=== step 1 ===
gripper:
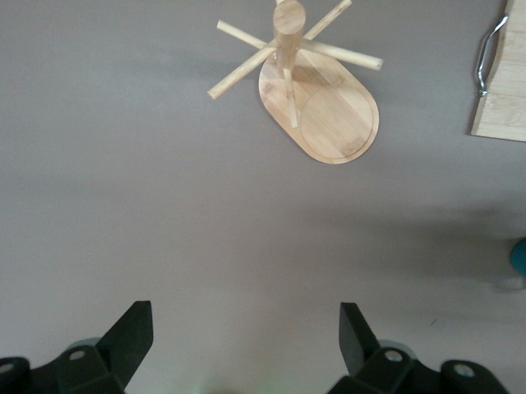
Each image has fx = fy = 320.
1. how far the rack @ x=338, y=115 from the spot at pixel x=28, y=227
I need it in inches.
Approximately 23.7 in.
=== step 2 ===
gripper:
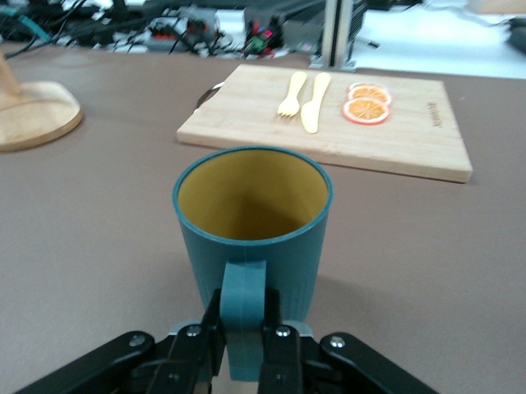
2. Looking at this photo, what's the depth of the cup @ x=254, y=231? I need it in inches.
Approximately 8.2 in.
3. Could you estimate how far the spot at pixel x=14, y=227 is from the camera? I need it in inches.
Approximately 11.5 in.
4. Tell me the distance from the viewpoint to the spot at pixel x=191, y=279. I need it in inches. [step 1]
Approximately 24.1 in.
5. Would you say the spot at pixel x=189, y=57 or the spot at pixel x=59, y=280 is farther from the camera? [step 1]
The spot at pixel x=59, y=280.
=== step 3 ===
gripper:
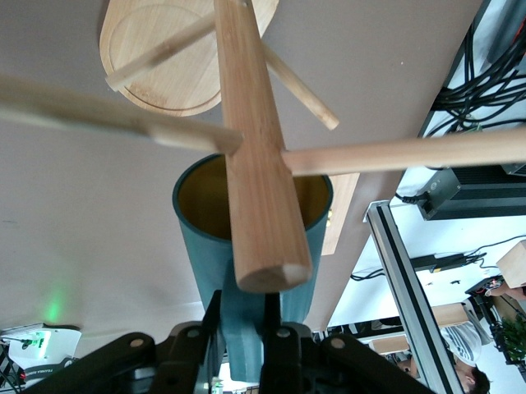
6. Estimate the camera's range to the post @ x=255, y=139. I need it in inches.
Approximately 4.6 in.
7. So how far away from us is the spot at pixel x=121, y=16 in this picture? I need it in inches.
Approximately 11.3 in.
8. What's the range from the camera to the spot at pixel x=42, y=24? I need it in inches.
Approximately 11.5 in.
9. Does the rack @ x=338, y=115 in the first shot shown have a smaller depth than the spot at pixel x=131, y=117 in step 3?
No.
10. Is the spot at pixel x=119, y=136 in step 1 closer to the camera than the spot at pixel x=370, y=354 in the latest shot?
No.
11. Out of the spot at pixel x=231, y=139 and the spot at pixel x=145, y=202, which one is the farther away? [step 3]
The spot at pixel x=145, y=202.
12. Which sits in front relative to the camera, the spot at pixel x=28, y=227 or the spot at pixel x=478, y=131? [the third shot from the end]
The spot at pixel x=478, y=131.
